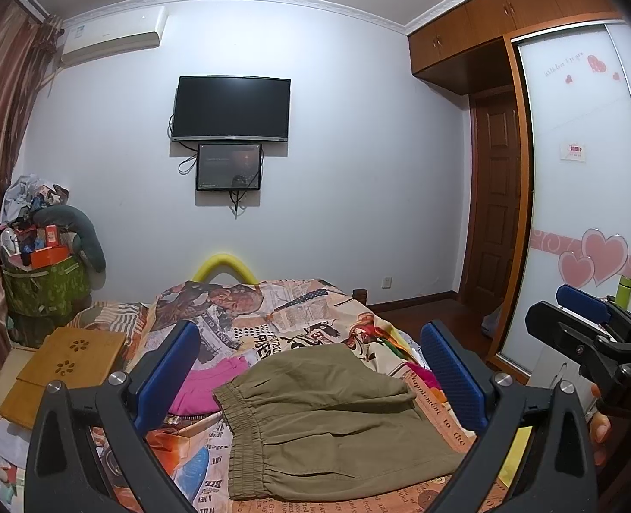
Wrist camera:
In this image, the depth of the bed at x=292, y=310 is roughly 35 in.
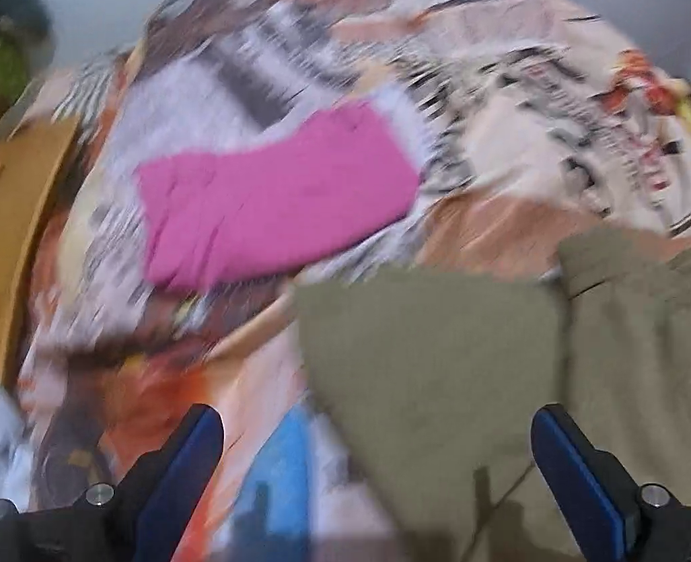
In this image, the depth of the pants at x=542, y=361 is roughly 7 in.
